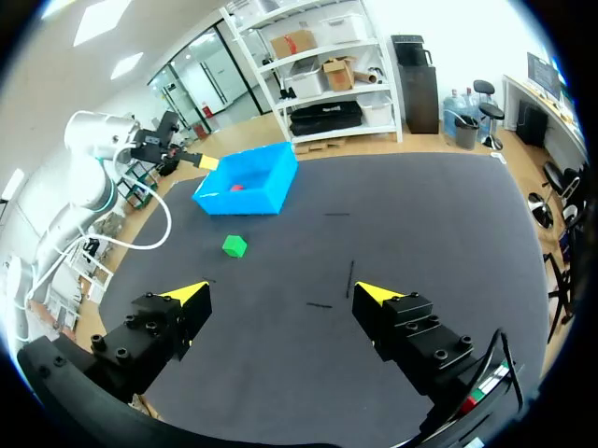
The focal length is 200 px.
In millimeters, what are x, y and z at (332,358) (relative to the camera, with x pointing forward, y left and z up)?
(196, -54, -175)

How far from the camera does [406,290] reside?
21.4cm

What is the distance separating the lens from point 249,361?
0.225 metres

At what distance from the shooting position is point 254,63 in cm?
136.4

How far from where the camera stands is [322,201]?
1.256 ft

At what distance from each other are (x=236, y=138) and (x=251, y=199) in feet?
9.887

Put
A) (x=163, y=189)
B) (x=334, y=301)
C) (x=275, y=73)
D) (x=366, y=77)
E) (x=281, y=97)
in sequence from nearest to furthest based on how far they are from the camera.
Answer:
(x=334, y=301)
(x=366, y=77)
(x=281, y=97)
(x=275, y=73)
(x=163, y=189)

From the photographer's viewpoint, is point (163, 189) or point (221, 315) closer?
point (221, 315)

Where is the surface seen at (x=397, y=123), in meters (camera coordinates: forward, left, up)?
(1.426, -0.970, 0.842)

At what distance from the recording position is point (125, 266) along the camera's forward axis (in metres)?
0.528

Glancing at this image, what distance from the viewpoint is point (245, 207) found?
416 mm

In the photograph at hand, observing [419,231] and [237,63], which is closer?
[419,231]

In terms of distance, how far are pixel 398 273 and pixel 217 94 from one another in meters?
4.395

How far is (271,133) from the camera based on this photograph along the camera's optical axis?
2553 millimetres

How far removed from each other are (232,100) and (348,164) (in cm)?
401.4

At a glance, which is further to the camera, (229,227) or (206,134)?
(206,134)

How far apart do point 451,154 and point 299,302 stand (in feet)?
1.477

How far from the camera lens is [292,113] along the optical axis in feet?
6.145

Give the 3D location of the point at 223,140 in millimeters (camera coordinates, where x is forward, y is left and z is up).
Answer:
(3249, 1171, 1399)

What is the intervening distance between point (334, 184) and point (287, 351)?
321mm

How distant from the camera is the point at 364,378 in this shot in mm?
162

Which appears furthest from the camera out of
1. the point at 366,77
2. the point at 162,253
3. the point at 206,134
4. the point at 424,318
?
the point at 206,134

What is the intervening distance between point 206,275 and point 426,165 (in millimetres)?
511
